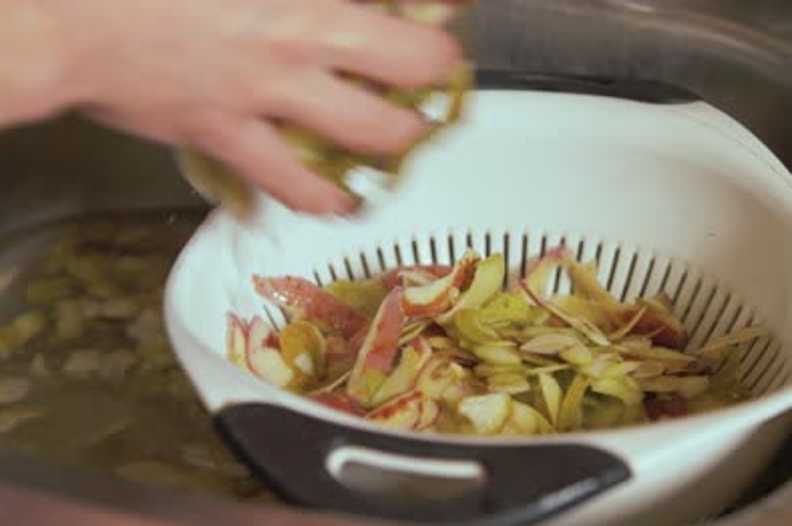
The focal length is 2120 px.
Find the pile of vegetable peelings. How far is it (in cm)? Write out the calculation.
Position in the image: (485, 352)
Edges: (228, 336), (734, 364)
Apparent span = √((734 − 228)² + (364 − 336)²) = 507 px
Actual span ≈ 21.5 cm
Distance from the camera = focal length × actual span ÷ apparent span = 2120 × 21.5 ÷ 507 = 89.9 cm
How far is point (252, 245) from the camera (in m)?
0.91
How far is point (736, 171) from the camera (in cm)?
90.9
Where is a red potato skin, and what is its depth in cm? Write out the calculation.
Position in the image: (310, 302)
Edges: (254, 278), (364, 326)
Apparent span = √((364 − 254)² + (326 − 278)²) = 120 px
Actual span ≈ 5.3 cm
Distance from the camera = focal length × actual span ÷ apparent span = 2120 × 5.3 ÷ 120 = 93.6 cm
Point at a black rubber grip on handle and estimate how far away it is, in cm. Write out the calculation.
Position in the image: (585, 85)
Edges: (475, 77), (700, 99)
Apparent span = √((700 − 475)² + (99 − 77)²) = 226 px
Actual span ≈ 10.2 cm
Distance from the camera = focal length × actual span ÷ apparent span = 2120 × 10.2 ÷ 226 = 95.7 cm
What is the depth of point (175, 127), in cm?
73.0
